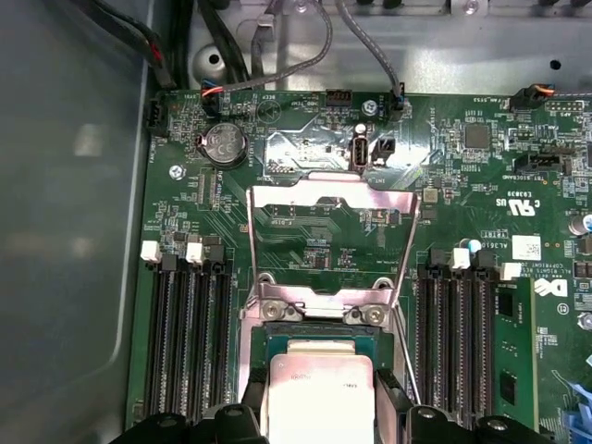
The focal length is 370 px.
> What's the range from the camera to the green board at (x=327, y=245)? A rough figure will do.
175 mm
> How wide is the pale sticker at (x=524, y=245) where the fingers would close on it? A rough figure will do.
13 mm
> How far do you reckon the pale sticker at (x=524, y=245) is from the green board at (x=327, y=245)? A rough figure will do.
93 mm
